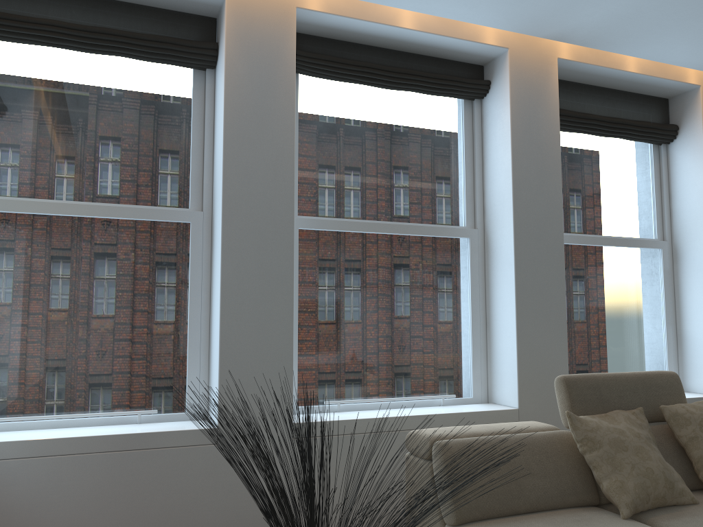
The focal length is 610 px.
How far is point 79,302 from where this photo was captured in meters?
3.22

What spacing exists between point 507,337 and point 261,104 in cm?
209

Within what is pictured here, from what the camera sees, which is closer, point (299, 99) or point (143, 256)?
point (143, 256)

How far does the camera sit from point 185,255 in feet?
11.3

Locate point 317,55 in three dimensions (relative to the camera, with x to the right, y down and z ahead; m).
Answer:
(-0.21, -1.27, 3.71)

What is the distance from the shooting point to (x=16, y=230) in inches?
124

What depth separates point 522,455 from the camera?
273cm

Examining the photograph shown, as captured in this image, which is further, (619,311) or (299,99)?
(619,311)

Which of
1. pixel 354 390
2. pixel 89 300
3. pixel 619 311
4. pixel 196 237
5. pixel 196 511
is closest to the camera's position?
pixel 196 511

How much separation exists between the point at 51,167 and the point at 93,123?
331 millimetres

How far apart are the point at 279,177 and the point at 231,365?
3.42 ft

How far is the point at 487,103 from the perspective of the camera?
4.21 metres

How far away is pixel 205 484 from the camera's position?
305 centimetres

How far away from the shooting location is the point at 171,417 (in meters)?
3.33

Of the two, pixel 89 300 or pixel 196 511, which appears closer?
pixel 196 511

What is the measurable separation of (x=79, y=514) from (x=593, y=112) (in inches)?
167

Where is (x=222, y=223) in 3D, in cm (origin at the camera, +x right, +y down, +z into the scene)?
(-68, -21, 320)

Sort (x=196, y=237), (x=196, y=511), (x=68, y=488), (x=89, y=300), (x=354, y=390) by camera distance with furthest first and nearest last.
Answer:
(x=354, y=390) > (x=196, y=237) > (x=89, y=300) > (x=196, y=511) > (x=68, y=488)

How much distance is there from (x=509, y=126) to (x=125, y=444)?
116 inches

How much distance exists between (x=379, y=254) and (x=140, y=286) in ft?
4.79

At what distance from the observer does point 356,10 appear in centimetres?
361

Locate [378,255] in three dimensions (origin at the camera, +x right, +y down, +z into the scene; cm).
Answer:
(17, -5, 388)

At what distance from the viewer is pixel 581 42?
391cm
